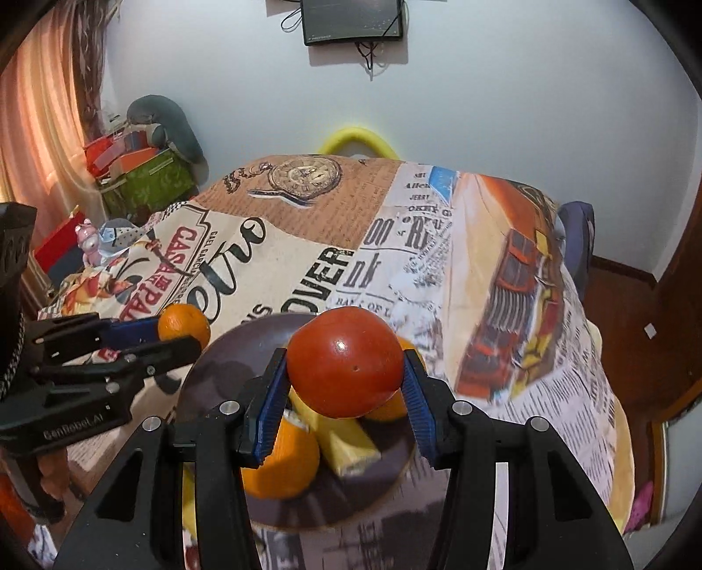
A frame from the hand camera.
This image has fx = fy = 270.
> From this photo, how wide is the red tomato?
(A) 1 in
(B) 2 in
(B)
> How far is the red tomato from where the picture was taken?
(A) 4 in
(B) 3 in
(A)
